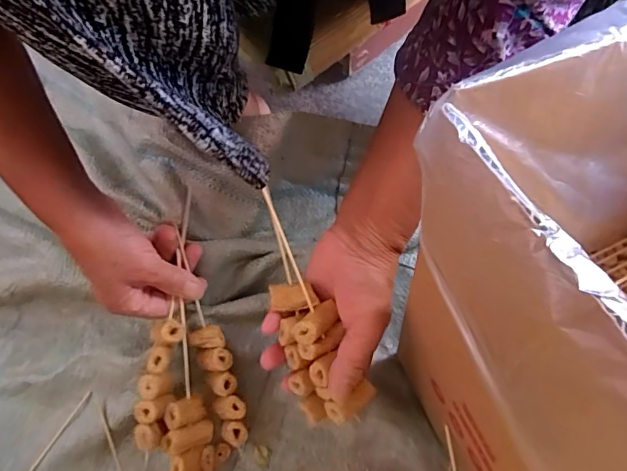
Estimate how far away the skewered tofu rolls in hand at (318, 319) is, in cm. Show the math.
Endpoints: (261, 191), (365, 407)
Physical size ~ 19.3 cm
Size in the image = sqrt((365 - 261)**2 + (407 - 191)**2) = 240 px
Focal length ~ 460 px
Depth = focal length * physical size / size in the image = 460 * 19.3 / 240 = 37.0 cm
